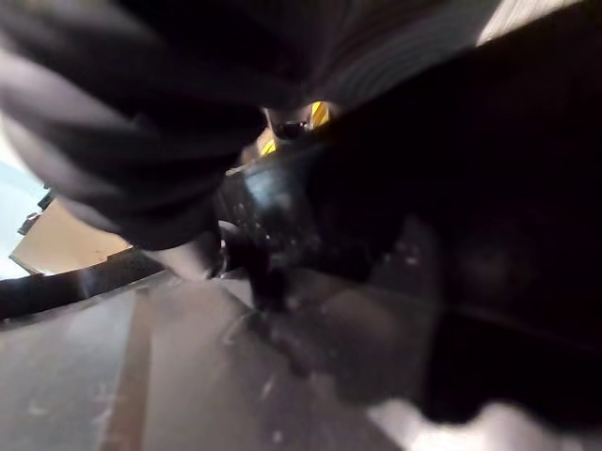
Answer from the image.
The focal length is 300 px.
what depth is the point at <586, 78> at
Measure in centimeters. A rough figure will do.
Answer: ~5 centimeters
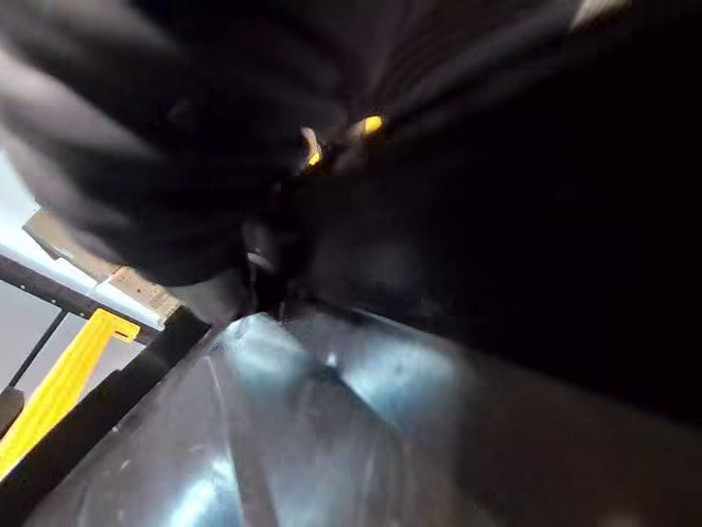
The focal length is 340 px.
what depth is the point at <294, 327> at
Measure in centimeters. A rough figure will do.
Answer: ~10 centimeters
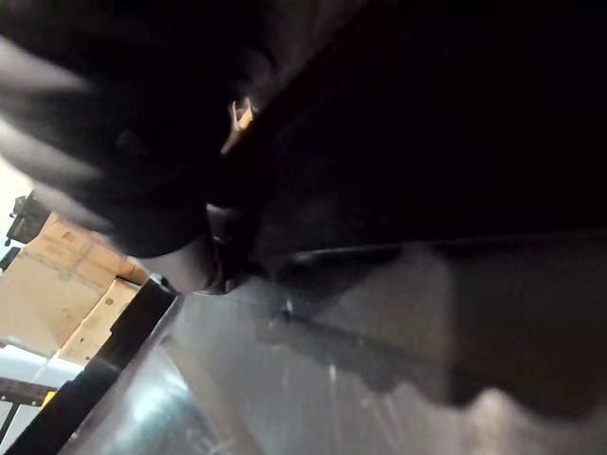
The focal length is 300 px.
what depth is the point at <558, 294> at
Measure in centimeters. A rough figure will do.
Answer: ~5 centimeters
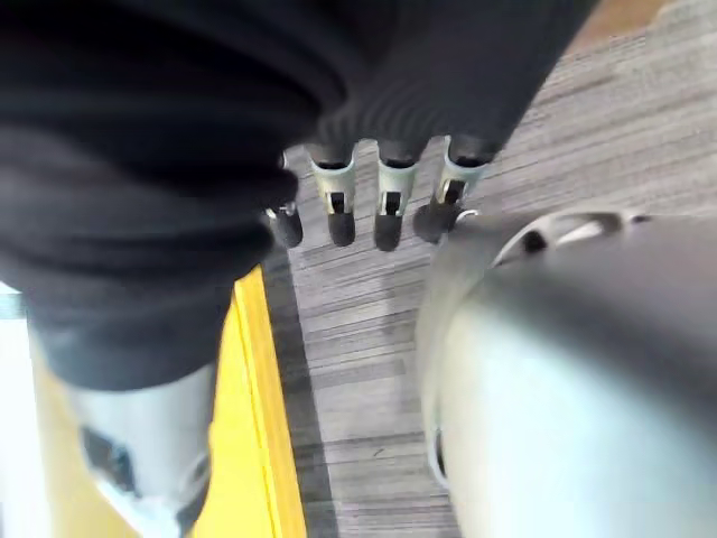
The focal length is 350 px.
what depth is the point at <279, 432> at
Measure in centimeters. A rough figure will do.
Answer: ~41 centimeters
